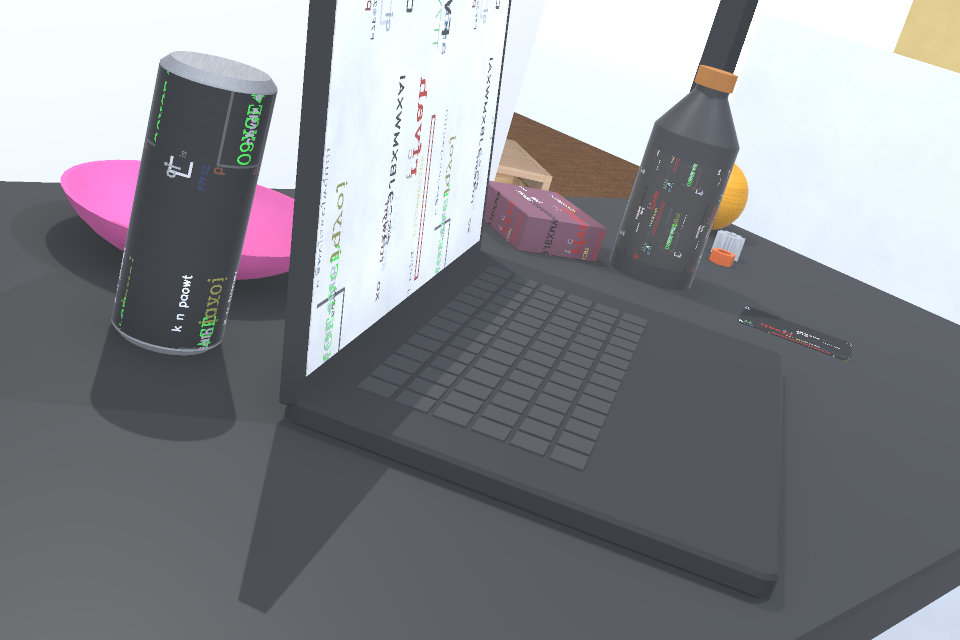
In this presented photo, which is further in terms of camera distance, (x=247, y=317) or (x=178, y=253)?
(x=247, y=317)

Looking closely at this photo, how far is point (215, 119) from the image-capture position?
0.515m

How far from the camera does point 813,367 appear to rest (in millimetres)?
829

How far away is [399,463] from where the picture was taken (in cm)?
51.6

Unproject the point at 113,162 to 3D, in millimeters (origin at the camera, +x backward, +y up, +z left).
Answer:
(-713, 95, 221)

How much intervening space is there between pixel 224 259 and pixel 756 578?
0.901ft

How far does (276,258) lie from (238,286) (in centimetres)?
4.3

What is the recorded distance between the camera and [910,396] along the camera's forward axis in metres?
0.828

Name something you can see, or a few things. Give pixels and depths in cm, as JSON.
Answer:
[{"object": "can", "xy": [192, 202], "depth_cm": 52.6}, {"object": "gear", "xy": [729, 242], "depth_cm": 106.7}]

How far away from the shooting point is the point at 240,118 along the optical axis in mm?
519

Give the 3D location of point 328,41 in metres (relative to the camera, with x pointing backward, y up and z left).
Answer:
(-0.477, 0.112, 0.061)

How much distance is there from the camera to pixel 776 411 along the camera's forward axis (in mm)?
682

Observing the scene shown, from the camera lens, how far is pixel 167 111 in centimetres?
51.7

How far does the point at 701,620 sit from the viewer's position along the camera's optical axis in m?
0.463

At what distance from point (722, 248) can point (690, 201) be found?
18.7cm

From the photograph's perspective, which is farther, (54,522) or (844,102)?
(844,102)

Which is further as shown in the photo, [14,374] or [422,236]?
[422,236]

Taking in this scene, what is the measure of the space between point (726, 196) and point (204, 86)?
71.1cm
